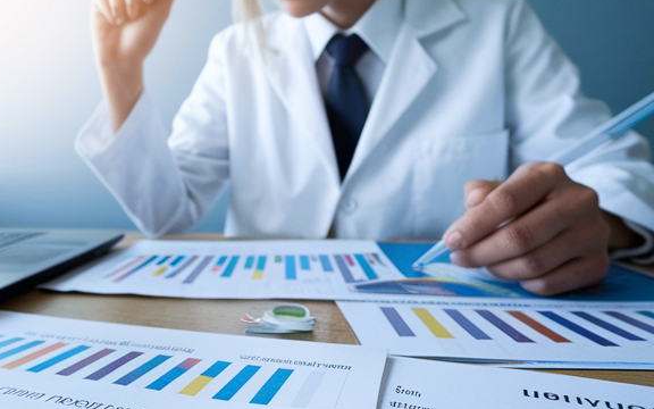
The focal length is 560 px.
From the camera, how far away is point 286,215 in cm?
102

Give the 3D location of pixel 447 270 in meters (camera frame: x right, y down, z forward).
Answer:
(0.10, 0.06, 0.55)

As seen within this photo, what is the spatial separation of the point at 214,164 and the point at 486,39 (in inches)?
20.7

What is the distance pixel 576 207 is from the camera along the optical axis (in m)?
0.49

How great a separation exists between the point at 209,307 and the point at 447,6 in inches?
33.9

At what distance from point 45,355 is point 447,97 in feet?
2.83

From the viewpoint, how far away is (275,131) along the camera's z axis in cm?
106

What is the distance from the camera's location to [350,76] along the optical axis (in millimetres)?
1054

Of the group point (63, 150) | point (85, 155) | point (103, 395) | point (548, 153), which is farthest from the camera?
point (63, 150)

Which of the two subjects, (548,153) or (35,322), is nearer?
(35,322)

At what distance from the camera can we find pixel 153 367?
0.28m

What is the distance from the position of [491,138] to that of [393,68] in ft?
0.63

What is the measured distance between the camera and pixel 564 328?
0.39m

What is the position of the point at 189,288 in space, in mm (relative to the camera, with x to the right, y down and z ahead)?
(-113, 68, 442)

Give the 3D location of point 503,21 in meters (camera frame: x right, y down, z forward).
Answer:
(0.28, -0.32, 1.06)

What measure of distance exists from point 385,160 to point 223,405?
2.56 ft

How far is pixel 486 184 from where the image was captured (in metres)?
0.52

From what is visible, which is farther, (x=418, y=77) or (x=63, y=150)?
(x=63, y=150)

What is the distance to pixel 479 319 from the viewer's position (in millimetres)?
401

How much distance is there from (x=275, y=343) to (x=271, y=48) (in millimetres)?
887

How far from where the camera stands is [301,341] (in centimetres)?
34

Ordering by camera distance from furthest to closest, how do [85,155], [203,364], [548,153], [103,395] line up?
[548,153]
[85,155]
[203,364]
[103,395]

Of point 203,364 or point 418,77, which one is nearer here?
point 203,364
